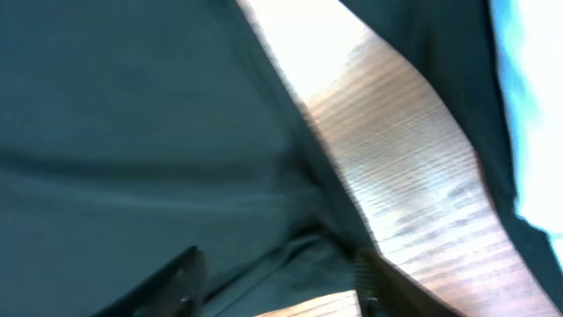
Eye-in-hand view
the black fabric at x=438, y=32 left/right from fingers - Right: 2.8 in.
fingertips to the black fabric at x=438, y=32 along approach axis - 2.6 in.
gripper line to the black fabric at x=438, y=32, vertical (wrist cam) - Up: 2.7 in.
